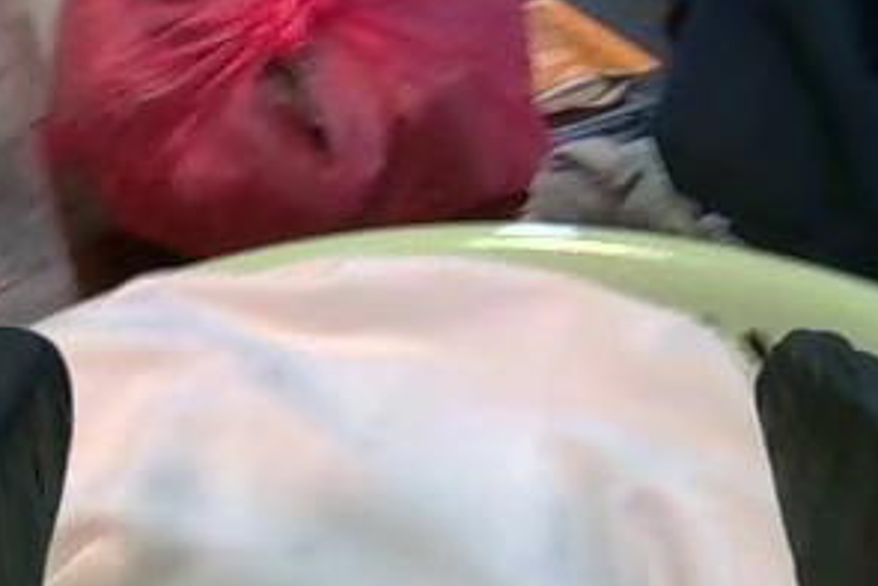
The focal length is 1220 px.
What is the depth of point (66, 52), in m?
0.379
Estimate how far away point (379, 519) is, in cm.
16.9
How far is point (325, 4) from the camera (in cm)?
37.1
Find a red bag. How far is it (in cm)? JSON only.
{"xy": [302, 66], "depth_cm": 36.2}
